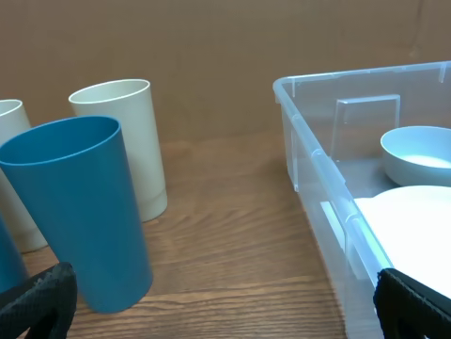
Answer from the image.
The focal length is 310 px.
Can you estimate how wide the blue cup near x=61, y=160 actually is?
Something like 3 inches.

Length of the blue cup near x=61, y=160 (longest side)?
Around 7 inches, longest side.

